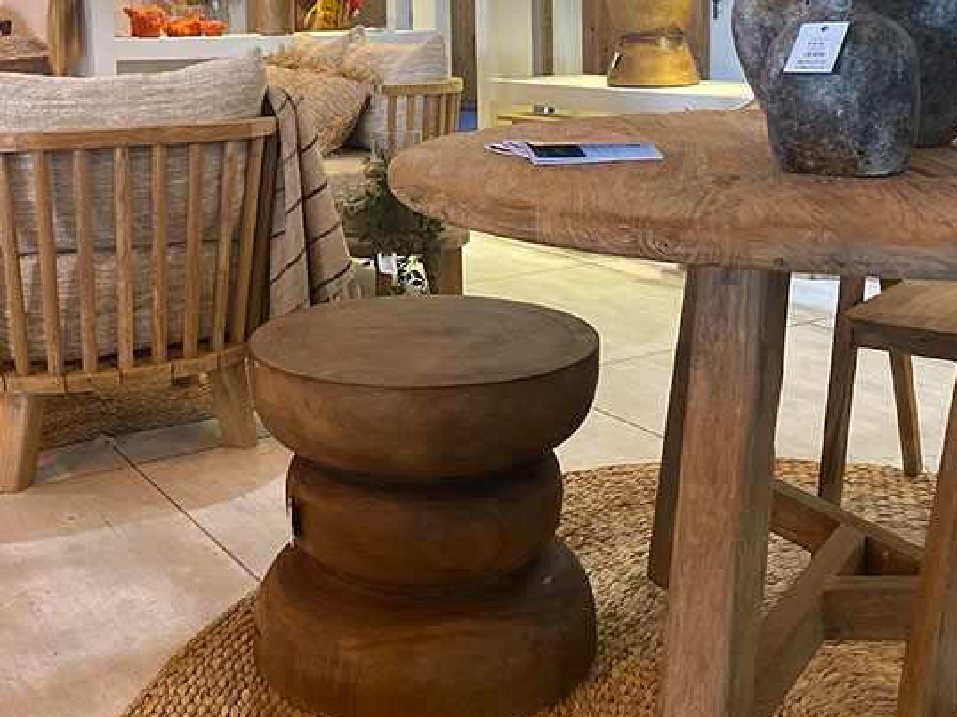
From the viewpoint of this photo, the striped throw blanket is 3.88 metres away.
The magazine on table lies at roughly 2.33 metres from the camera.
